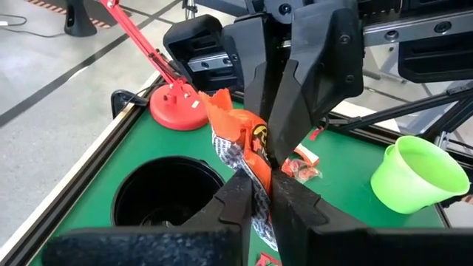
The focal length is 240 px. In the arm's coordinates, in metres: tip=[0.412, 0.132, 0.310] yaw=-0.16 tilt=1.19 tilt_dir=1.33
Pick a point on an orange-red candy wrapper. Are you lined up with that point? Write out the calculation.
Orange-red candy wrapper: at (239, 128)
Spot straight below the gripper: (260, 177)
Error right in the image ≈ -0.014 m
Error up in the image ≈ 0.008 m
Image right, in the arm's axes = (cos(yaw), sin(yaw)) = (cos(-0.16), sin(-0.16)) = (0.987, -0.159)
Image up, in the arm's axes = (-sin(yaw), cos(yaw)) = (0.159, 0.987)
Move = error right × image right + error up × image up = -0.014 × (0.987, -0.159) + 0.008 × (0.159, 0.987) = (-0.013, 0.010) m
Target = tip + move = (0.412, 0.132) + (-0.013, 0.010) = (0.399, 0.142) m
Length of the move = √((-0.013)² + 0.010²) = 0.016 m
Lined up (within 0.02 m)? 0.016 < 0.02, so yes
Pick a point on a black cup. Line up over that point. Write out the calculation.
Black cup: at (170, 188)
Spot straight below the gripper: (260, 177)
Error right in the image ≈ -0.069 m
Error up in the image ≈ 0.155 m, ignoring height (the point only appears below the landing spot because of the viewpoint)
Image right, in the arm's axes = (cos(yaw), sin(yaw)) = (cos(-0.16), sin(-0.16)) = (0.987, -0.159)
Image up, in the arm's axes = (-sin(yaw), cos(yaw)) = (0.159, 0.987)
Move = error right × image right + error up × image up = -0.069 × (0.987, -0.159) + 0.155 × (0.159, 0.987) = (-0.043, 0.164) m
Target = tip + move = (0.412, 0.132) + (-0.043, 0.164) = (0.369, 0.296) m
Length of the move = √((-0.043)² + 0.164²) = 0.170 m
Lined up to begin with (within 0.02 m)? 0.170 ≥ 0.02, so no
